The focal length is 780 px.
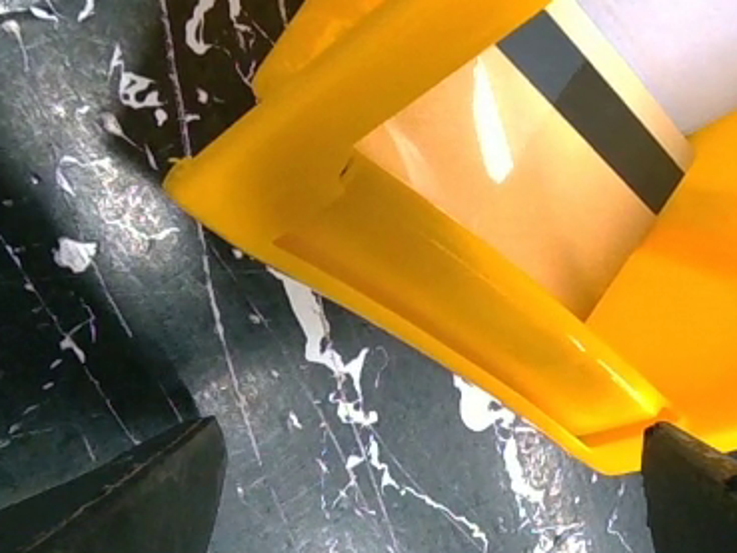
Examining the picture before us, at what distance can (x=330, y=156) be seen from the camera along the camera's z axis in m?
0.104

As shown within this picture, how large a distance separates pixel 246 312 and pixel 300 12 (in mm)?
57

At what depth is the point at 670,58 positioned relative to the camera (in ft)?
0.566

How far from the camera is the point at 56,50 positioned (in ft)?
0.432

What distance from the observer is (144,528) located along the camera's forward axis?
111 mm

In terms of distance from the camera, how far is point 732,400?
14.9 centimetres

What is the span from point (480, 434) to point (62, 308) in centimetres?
10.3

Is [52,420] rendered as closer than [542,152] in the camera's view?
Yes

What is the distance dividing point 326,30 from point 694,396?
10.2 cm

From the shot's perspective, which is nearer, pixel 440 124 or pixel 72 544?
pixel 72 544

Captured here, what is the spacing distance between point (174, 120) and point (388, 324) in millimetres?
52

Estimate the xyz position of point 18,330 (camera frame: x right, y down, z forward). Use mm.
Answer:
(-60, 10, 139)

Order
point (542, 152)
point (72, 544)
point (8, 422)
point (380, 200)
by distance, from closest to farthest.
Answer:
1. point (72, 544)
2. point (380, 200)
3. point (8, 422)
4. point (542, 152)

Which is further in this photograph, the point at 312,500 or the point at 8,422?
the point at 312,500

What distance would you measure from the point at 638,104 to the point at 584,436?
0.078 meters

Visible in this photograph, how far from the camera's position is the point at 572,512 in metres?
0.219

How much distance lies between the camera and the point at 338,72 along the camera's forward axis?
3.65 inches

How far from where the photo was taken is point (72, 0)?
131mm

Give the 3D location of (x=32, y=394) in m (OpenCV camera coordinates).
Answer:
(-0.060, 0.021, 0.143)

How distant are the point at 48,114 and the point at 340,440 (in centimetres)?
8.9

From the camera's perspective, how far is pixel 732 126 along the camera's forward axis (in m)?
0.181

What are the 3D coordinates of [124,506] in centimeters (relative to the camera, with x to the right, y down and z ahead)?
(-3.3, 3.1, 10.5)

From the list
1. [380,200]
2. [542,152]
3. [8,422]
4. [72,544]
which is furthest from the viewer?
[542,152]
